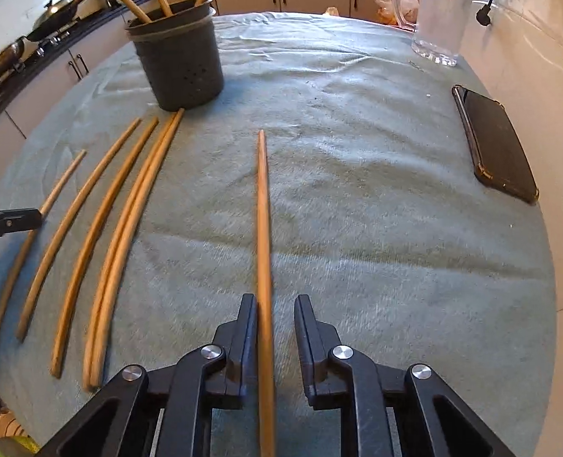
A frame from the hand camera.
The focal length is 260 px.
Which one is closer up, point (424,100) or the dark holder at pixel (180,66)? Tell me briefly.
the dark holder at pixel (180,66)
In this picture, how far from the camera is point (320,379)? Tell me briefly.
That's 6.7 centimeters.
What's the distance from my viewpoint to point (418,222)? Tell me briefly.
Looks like 15.1 centimeters.
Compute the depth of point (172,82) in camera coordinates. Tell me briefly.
Maybe 19.3 centimeters.
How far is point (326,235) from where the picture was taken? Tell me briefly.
Somewhere near 15.0 centimeters.
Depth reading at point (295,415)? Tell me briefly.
That's 10.2 centimeters.
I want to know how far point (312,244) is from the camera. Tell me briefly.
Point (312,244) sits about 14.7 centimeters away.
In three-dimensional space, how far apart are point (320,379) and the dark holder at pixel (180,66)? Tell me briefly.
Roughly 23.9 centimeters.
